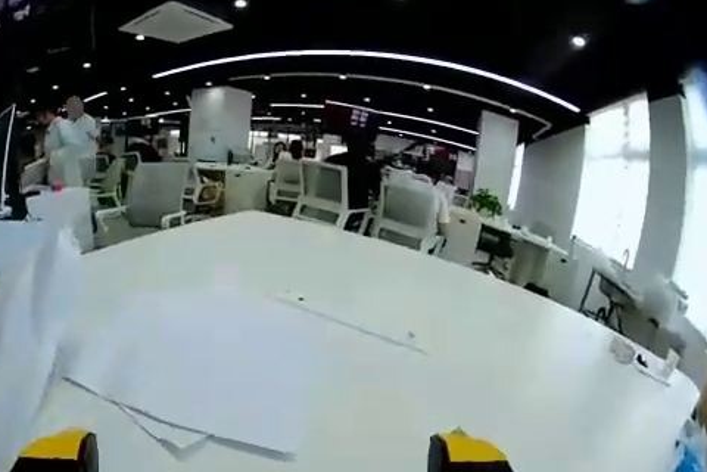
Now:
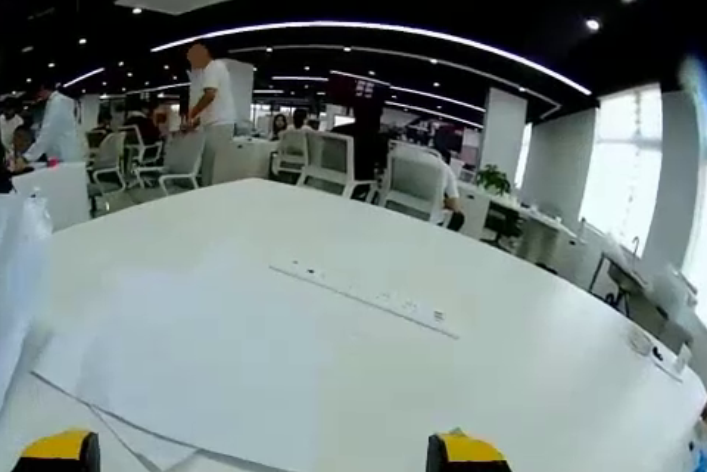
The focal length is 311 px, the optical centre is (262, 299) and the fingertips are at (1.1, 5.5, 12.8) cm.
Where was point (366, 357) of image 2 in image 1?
[352, 371]
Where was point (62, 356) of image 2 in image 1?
[91, 362]
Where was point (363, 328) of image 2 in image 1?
[350, 347]
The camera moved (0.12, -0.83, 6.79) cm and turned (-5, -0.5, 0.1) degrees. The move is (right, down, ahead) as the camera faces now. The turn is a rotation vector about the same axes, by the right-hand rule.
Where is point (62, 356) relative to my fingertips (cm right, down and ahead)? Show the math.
In image 1: (91, 362)
Lens distortion: too large to triangulate
Depth by eye ≈ 26.7 cm
Right of the camera ≈ -20.5 cm
Down from the camera ≈ 5.8 cm
From the fingertips = (right, down, depth) - fingertips = (-20.5, 5.8, 26.7) - (1.1, 5.5, 12.8) = (-21.6, 0.3, 13.9) cm
If I closed now, would that point be between the fingertips? no
